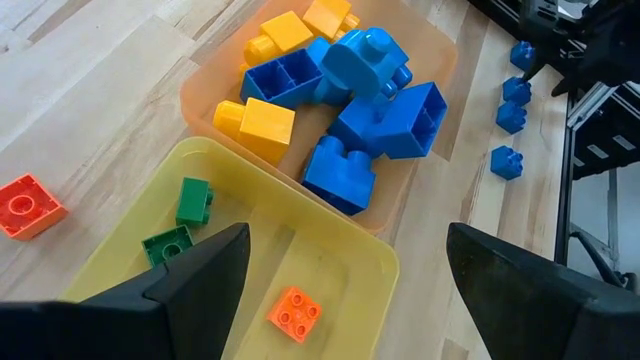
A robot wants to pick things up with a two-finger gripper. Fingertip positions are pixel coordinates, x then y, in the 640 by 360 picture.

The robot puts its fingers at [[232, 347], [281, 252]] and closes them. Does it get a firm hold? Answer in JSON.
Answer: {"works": false, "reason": "misses"}

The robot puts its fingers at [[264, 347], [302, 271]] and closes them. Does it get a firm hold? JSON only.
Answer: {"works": true}

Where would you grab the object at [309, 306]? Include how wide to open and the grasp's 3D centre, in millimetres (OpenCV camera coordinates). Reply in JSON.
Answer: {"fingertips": [[264, 343], [319, 290]], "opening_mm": 61, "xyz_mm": [-24, 110, 268]}

